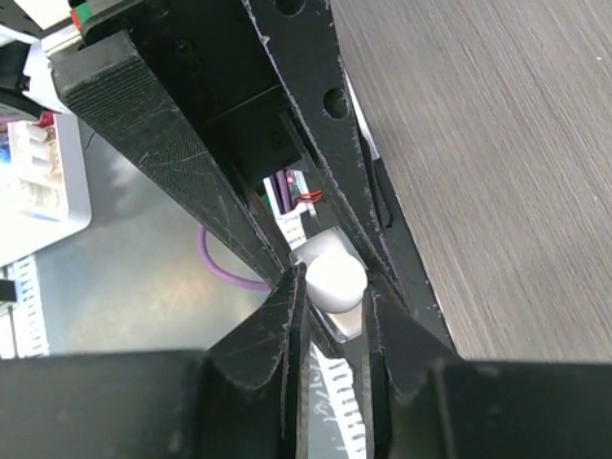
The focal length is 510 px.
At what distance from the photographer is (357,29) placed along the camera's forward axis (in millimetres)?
532

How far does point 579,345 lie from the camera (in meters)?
0.397

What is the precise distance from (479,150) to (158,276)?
1.227ft

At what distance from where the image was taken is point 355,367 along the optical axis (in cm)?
47.2

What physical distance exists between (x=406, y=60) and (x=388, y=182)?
0.128 m

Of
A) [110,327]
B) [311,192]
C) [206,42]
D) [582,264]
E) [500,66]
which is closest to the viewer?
[206,42]

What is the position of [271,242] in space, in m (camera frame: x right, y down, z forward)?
(-0.011, 0.004, 0.160)

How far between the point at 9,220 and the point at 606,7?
0.706m

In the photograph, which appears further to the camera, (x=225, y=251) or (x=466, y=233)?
(x=225, y=251)

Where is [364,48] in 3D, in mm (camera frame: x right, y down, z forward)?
(62, -191, 526)

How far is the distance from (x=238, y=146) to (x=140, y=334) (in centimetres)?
45.8

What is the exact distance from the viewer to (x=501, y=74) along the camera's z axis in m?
0.459

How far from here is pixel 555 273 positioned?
0.413 metres

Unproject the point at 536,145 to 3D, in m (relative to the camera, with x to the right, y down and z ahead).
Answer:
(0.206, -0.075, 0.436)

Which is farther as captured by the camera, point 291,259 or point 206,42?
point 291,259

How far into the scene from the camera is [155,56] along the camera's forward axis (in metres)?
0.140

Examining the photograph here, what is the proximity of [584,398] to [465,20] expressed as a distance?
51.5 centimetres

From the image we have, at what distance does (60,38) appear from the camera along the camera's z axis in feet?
0.443

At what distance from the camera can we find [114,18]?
4.96 inches

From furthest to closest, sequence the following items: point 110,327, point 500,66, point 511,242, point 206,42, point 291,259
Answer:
point 110,327, point 500,66, point 511,242, point 291,259, point 206,42

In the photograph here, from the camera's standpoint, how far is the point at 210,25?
0.452 feet

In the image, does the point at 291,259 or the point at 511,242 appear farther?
the point at 511,242
